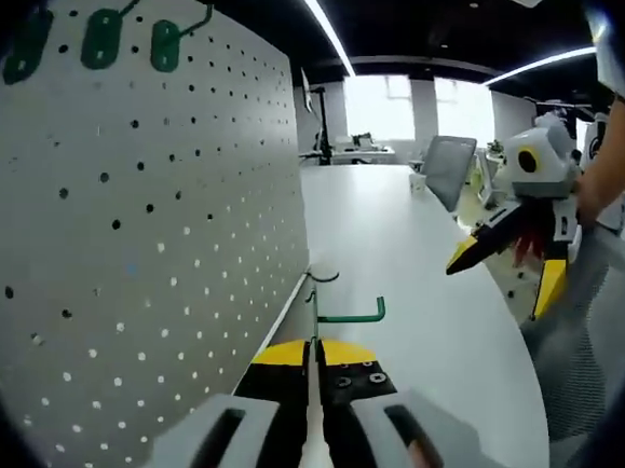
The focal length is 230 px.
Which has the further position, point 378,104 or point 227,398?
point 378,104

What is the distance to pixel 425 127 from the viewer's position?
4634 mm

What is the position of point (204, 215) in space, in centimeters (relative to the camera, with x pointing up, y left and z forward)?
(1.4, 8.2, 16.0)

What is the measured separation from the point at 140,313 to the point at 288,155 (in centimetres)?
26.8

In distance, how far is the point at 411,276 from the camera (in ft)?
1.209

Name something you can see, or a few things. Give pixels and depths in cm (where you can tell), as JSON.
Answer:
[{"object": "green hook", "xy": [352, 319]}, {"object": "pegboard", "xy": [145, 241], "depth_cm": 10.8}]

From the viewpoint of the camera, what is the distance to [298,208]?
1.172 ft

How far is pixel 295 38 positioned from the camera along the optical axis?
2822mm

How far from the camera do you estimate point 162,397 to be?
104mm

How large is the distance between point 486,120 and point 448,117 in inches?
43.48

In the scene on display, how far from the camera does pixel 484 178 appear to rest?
1836 millimetres

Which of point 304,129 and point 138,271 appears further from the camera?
point 304,129

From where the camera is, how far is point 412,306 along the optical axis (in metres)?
0.301

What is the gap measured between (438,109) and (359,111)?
2.036 metres

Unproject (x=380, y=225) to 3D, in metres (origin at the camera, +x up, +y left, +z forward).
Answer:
(0.021, -0.181, 0.590)

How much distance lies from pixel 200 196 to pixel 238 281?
9.1 cm

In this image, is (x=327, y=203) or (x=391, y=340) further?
(x=327, y=203)

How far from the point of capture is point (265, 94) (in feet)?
0.747
